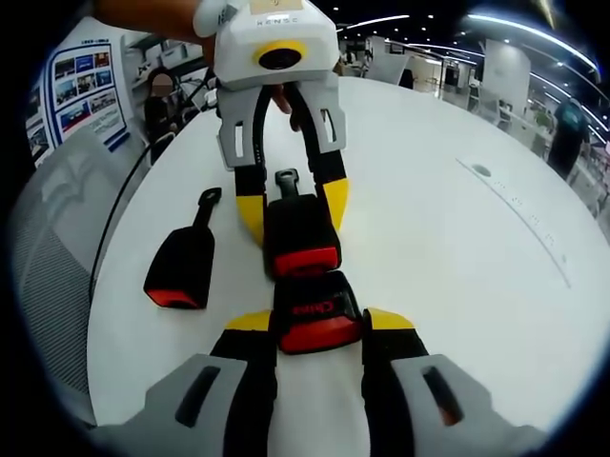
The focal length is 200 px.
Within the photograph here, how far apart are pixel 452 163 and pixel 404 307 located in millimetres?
270

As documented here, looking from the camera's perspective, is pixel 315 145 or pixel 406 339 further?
pixel 315 145

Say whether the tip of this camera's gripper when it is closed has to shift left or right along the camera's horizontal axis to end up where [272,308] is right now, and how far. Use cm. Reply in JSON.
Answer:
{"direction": "left", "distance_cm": 3.1}

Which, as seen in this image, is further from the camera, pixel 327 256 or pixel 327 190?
pixel 327 190

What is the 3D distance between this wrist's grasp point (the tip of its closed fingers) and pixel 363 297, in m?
0.035

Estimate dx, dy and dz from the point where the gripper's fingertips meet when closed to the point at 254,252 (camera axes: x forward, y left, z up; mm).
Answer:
(40, 52, 38)

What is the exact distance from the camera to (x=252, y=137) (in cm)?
13.2

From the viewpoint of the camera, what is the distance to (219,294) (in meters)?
0.138

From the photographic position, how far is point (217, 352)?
61mm

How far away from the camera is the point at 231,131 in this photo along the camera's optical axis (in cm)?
12.8

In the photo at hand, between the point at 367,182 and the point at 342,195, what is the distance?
0.276ft

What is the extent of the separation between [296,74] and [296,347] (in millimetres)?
167

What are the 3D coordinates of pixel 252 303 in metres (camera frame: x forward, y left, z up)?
(0.134, 0.043, -0.056)

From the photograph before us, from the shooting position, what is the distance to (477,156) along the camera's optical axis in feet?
0.941

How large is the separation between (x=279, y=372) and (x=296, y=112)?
18.6 centimetres

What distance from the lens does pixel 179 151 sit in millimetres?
383

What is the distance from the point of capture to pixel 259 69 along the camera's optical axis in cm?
9.6

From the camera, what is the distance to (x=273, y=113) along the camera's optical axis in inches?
19.47

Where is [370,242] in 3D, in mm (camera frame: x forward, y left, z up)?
(166, -50, -14)

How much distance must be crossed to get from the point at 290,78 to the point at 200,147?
355 mm

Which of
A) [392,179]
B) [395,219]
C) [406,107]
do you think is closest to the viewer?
[395,219]

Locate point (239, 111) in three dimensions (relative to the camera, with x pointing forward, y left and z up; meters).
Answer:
(0.123, 0.052, 0.082)

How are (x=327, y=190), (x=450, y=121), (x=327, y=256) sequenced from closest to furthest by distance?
(x=327, y=256) < (x=327, y=190) < (x=450, y=121)

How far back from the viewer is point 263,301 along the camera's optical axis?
135 mm

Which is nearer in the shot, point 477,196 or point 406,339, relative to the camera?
point 406,339

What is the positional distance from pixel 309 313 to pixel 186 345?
0.099 m

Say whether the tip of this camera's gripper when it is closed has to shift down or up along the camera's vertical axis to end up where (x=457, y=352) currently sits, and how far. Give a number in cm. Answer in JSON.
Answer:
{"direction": "down", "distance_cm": 2.6}
